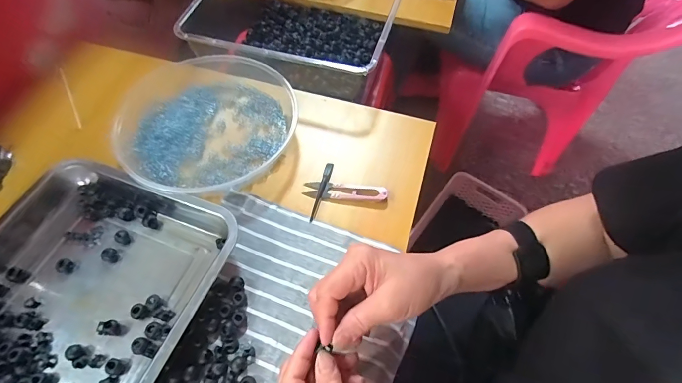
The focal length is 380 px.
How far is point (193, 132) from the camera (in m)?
0.475
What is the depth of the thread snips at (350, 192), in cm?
46.7
